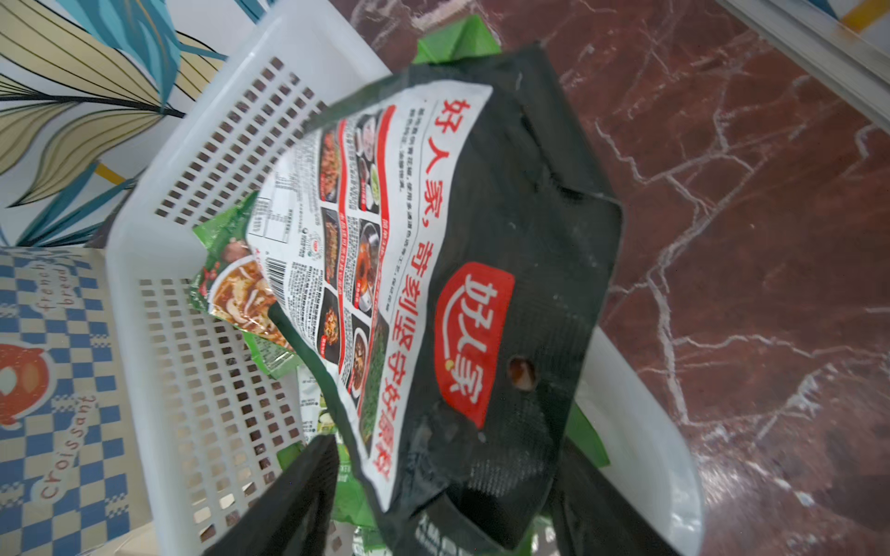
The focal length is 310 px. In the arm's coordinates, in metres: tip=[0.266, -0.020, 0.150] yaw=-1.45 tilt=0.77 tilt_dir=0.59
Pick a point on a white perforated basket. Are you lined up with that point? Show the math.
White perforated basket: at (214, 415)
Where the gripper would land if lowered vertically: (518, 390)
Error right in the image ≈ -0.214 m
Error up in the image ≈ -0.021 m
Image right, in the arm's axes = (cos(yaw), sin(yaw)) = (cos(-1.45), sin(-1.45)) = (0.121, -0.993)
Image up, in the arm's axes = (-sin(yaw), cos(yaw)) = (0.993, 0.121)
Move = error right × image right + error up × image up = -0.214 × (0.121, -0.993) + (-0.021) × (0.993, 0.121) = (-0.047, 0.210) m
Target = tip + move = (0.266, -0.020) + (-0.047, 0.210) = (0.219, 0.190) m
Length of the move = √((-0.047)² + 0.210²) = 0.215 m
Lined up (within 0.02 m)? 0.215 ≥ 0.02, so no
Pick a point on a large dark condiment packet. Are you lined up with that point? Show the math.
Large dark condiment packet: at (526, 124)
Where the gripper would land if lowered vertically: (518, 390)
Error right in the image ≈ 0.032 m
Error up in the image ≈ 0.087 m
Image right, in the arm's axes = (cos(yaw), sin(yaw)) = (cos(-1.45), sin(-1.45)) = (0.121, -0.993)
Image up, in the arm's axes = (-sin(yaw), cos(yaw)) = (0.993, 0.121)
Move = error right × image right + error up × image up = 0.032 × (0.121, -0.993) + 0.087 × (0.993, 0.121) = (0.090, -0.021) m
Target = tip + move = (0.266, -0.020) + (0.090, -0.021) = (0.356, -0.041) m
Length of the move = √(0.090² + (-0.021)²) = 0.092 m
Lined up (within 0.02 m)? 0.092 ≥ 0.02, so no
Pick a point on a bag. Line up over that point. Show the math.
Bag: at (434, 232)
Where the gripper would land if lowered vertically: (518, 390)
Error right in the image ≈ -0.001 m
Error up in the image ≈ 0.065 m
Image right, in the arm's axes = (cos(yaw), sin(yaw)) = (cos(-1.45), sin(-1.45)) = (0.121, -0.993)
Image up, in the arm's axes = (-sin(yaw), cos(yaw)) = (0.993, 0.121)
Move = error right × image right + error up × image up = -0.001 × (0.121, -0.993) + 0.065 × (0.993, 0.121) = (0.064, 0.009) m
Target = tip + move = (0.266, -0.020) + (0.064, 0.009) = (0.330, -0.011) m
Length of the move = √(0.064² + 0.009²) = 0.065 m
Already lined up (within 0.02 m)? 0.065 ≥ 0.02, so no
